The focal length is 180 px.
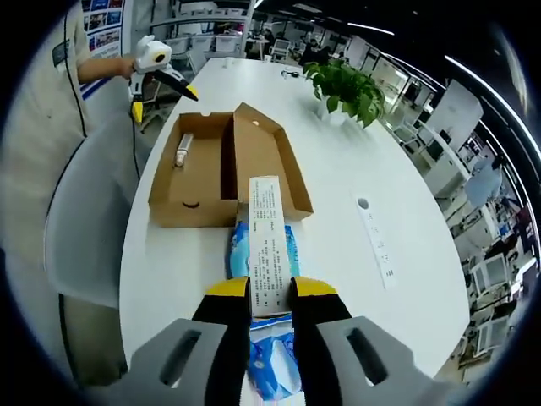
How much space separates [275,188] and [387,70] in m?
6.954

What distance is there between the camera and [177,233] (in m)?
0.308

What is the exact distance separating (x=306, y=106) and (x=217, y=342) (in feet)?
2.978

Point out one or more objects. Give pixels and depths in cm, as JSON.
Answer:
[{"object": "long white carton", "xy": [266, 245], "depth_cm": 12.4}, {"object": "box", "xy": [225, 169], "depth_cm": 42.2}]

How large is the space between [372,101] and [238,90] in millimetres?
614

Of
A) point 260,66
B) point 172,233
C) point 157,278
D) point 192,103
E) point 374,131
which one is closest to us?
point 157,278

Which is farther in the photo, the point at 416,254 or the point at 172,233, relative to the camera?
the point at 416,254

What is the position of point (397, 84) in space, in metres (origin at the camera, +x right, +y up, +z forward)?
(4.160, 3.808, 3.816)

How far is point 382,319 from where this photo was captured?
27.5 cm

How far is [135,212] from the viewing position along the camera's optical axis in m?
0.306

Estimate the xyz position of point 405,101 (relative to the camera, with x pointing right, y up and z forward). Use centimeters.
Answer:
(428.8, 313.2, 384.7)

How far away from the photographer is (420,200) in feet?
1.844

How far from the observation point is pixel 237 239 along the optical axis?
0.946 feet

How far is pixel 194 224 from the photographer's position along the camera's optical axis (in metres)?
0.313

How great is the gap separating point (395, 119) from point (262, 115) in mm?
4959

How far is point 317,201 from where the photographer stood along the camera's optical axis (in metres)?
0.430

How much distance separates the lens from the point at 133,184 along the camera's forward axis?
0.360 metres

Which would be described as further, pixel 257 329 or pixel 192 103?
pixel 192 103
